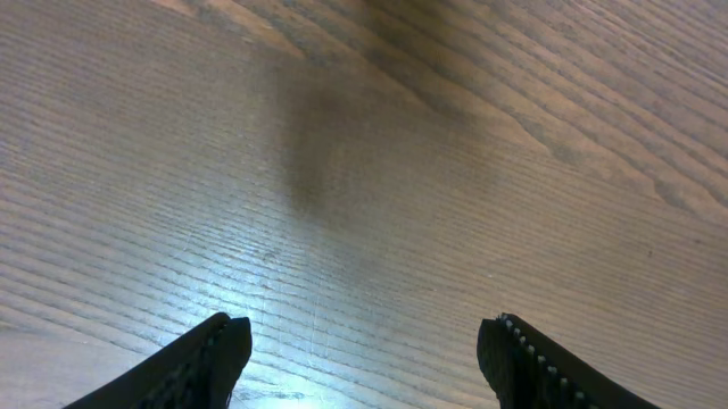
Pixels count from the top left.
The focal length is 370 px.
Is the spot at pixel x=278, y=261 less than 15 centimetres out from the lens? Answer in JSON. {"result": false}
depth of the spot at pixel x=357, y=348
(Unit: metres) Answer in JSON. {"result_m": 0.22}
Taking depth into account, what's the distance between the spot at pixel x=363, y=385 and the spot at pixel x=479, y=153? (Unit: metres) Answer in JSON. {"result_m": 0.16}
